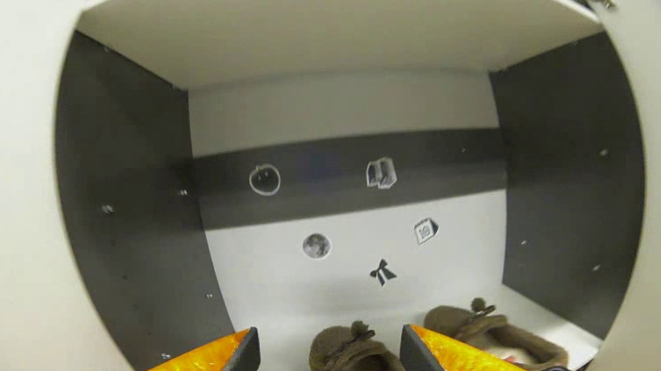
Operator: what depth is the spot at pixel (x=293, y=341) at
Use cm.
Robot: 37.9
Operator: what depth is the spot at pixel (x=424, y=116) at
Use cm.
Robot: 43.2
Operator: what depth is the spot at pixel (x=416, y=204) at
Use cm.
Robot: 43.5
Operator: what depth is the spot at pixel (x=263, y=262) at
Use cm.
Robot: 41.0
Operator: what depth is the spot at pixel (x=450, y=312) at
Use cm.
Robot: 31.6
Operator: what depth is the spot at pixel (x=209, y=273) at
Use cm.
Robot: 37.4
